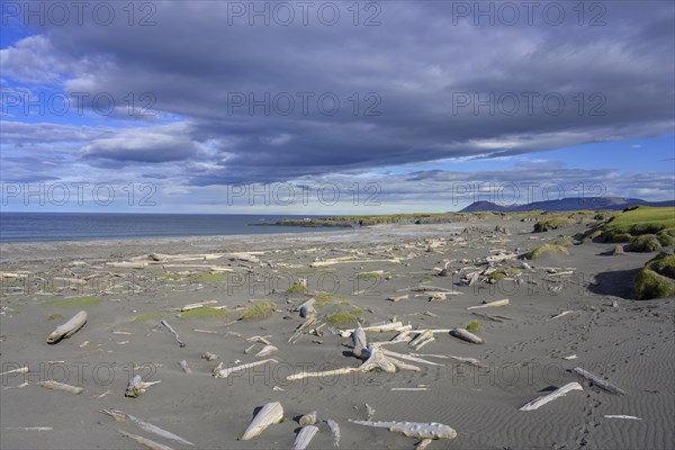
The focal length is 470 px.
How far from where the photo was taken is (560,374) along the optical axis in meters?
8.43

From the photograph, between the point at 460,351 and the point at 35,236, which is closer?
the point at 460,351

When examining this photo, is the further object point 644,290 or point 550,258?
point 550,258

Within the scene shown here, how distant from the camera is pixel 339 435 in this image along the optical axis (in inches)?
244

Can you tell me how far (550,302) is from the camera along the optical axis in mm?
15117

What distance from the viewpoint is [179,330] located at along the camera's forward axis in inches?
465

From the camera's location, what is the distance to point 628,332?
1120 centimetres

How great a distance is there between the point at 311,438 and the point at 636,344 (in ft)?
26.0

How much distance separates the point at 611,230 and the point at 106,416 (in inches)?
1287

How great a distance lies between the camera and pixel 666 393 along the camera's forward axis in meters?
7.43

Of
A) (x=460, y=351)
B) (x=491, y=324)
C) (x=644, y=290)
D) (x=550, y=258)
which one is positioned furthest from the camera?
(x=550, y=258)

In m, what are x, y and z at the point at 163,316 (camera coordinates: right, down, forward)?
(-4.80, 2.53, 12.93)

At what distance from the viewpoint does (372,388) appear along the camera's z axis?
26.0 ft

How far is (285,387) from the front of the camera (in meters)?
8.11

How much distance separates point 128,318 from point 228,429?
755 centimetres

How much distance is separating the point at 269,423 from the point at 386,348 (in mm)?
3973

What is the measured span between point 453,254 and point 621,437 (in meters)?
22.5

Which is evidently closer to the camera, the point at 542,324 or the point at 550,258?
the point at 542,324

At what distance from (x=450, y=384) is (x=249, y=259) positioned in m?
20.1

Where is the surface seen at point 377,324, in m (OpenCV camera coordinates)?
(1.00, 2.49, 11.70)

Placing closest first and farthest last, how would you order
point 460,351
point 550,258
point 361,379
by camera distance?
point 361,379, point 460,351, point 550,258

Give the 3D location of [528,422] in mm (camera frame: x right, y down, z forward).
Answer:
(2679, 2774, 6582)

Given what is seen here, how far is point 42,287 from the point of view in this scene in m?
18.5
